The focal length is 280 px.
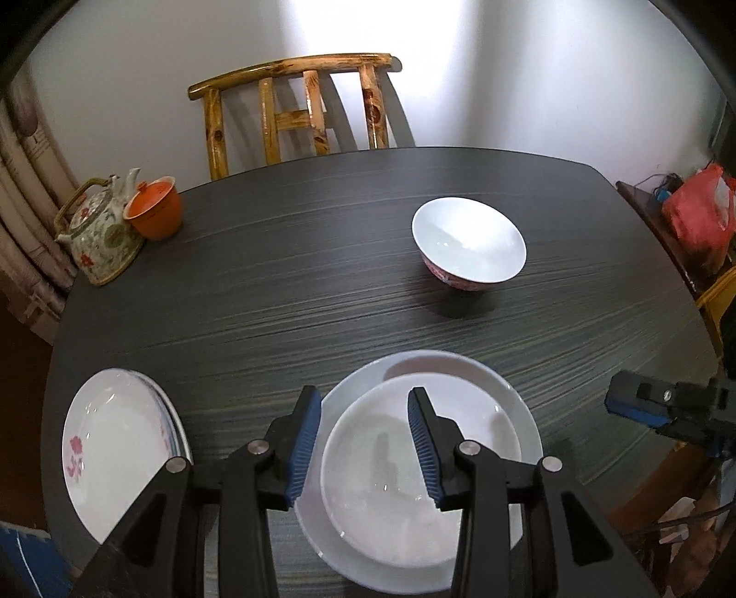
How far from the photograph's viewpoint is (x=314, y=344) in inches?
8.81

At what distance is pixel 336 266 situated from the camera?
0.27 meters

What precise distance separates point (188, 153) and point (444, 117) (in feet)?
1.96

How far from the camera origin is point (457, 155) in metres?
0.40

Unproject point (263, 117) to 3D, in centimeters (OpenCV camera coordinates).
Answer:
(-19.2, -38.3, 42.3)

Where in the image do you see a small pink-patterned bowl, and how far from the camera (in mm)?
(468, 243), 261 mm

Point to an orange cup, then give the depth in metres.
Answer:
[153, 213], 0.265 metres

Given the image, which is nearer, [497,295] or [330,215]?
[497,295]

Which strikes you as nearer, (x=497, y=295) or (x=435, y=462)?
(x=435, y=462)

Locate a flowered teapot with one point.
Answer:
(99, 230)

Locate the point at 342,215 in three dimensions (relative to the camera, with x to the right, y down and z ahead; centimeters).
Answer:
(-2.4, -11.5, 30.9)

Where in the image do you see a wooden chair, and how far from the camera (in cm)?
(294, 110), 44.4 cm

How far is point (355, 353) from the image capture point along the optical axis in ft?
0.72

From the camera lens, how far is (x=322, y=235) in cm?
29.2

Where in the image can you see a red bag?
(699, 216)

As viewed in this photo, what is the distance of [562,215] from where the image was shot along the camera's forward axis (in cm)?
32.0

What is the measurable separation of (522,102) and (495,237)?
0.55m

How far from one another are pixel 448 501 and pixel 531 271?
0.886 feet

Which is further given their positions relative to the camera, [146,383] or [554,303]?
[554,303]

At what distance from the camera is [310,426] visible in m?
0.10

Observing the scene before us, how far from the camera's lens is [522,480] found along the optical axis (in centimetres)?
6.4

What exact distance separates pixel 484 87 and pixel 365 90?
0.29m

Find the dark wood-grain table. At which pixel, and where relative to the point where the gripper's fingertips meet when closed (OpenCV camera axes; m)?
[322,276], offset (-0.038, -0.072, 0.131)
